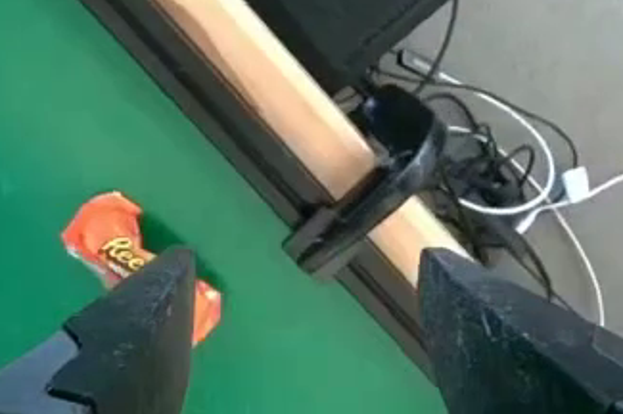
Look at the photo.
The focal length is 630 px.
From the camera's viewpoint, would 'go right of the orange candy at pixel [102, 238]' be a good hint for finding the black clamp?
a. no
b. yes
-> b. yes
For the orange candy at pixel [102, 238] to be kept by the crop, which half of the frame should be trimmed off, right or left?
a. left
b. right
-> b. right
